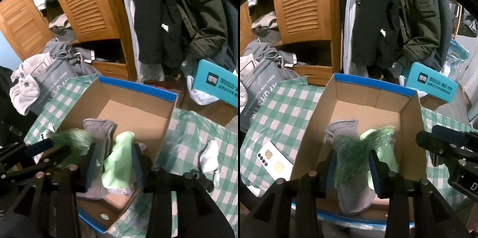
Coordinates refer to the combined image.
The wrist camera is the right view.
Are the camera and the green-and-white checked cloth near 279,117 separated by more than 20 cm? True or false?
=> True.
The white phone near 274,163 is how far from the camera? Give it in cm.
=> 23.3 cm.
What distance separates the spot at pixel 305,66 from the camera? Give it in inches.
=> 28.0 in.
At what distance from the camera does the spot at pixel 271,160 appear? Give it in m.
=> 0.234 m.
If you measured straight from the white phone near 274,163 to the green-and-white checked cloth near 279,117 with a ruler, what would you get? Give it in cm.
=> 16.1 cm.
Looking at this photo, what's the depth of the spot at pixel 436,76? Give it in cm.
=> 44.6 cm.
